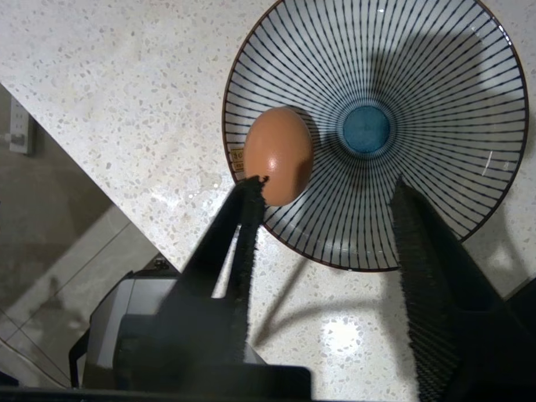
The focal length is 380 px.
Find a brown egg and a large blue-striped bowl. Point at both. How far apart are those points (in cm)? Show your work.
Brown egg: pixel (278, 149), depth: about 21.9 cm
Large blue-striped bowl: pixel (396, 74), depth: about 23.9 cm
Difference across the image: about 9.1 cm
Depth difference = 23.9 - 21.9 = 2.0 cm
Total distance = sqrt(difference across the image^2 + depth difference^2) = sqrt(9.1^2 + 2.0^2) = 9.3 cm
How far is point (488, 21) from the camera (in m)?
0.213
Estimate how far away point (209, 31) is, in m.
0.254
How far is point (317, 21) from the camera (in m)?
0.230
